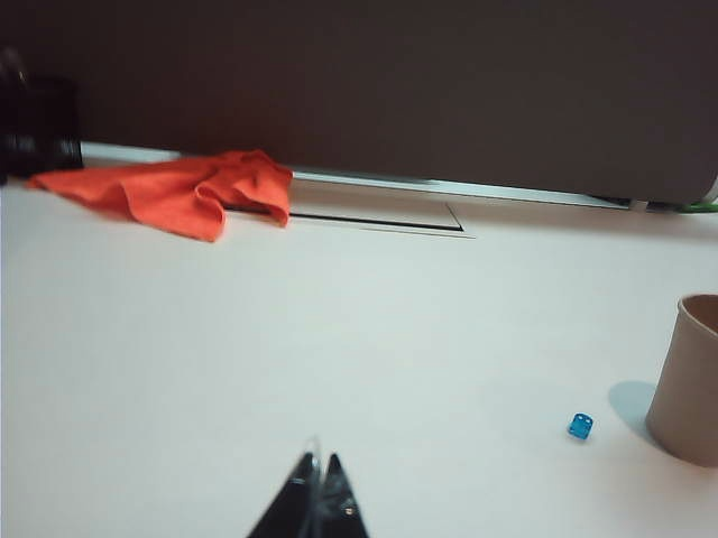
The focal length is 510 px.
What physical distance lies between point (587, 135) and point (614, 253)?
186 mm

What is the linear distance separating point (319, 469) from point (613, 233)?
0.559 metres

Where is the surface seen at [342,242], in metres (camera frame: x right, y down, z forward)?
(-0.028, -0.030, 0.556)

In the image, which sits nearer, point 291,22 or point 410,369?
point 410,369

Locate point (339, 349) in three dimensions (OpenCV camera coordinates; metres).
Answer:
(-0.022, 0.060, 0.388)

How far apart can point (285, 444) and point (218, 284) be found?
0.625ft

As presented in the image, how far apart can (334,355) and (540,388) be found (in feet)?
0.506

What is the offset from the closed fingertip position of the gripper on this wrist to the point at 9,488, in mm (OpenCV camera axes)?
(-171, 71, 159)

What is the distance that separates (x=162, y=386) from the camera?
0.330 m

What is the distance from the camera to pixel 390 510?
0.272 metres

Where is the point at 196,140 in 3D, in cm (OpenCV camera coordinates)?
(-22.4, -16.9, 66.5)

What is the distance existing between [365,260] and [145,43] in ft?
1.220

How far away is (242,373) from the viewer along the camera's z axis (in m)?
0.350

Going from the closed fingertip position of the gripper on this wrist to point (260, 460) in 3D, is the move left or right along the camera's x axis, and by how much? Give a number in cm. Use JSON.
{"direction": "left", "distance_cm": 5.2}

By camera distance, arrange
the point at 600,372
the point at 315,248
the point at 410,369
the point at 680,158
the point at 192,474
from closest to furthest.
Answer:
the point at 192,474 → the point at 410,369 → the point at 600,372 → the point at 315,248 → the point at 680,158

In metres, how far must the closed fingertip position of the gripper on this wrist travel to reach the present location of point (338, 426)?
0.232

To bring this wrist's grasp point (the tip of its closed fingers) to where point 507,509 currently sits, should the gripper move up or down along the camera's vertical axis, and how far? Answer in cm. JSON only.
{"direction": "down", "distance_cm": 9.4}

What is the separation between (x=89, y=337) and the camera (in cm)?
36.2

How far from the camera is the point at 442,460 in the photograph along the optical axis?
0.306 meters

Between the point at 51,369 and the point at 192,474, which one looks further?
the point at 51,369

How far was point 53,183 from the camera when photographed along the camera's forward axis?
56.6cm

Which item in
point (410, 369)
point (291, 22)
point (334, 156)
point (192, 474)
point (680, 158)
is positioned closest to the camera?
point (192, 474)

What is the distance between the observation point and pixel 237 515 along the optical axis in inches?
10.16

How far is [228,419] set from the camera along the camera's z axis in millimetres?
313

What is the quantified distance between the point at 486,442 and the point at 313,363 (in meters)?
0.130

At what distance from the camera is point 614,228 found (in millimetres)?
712
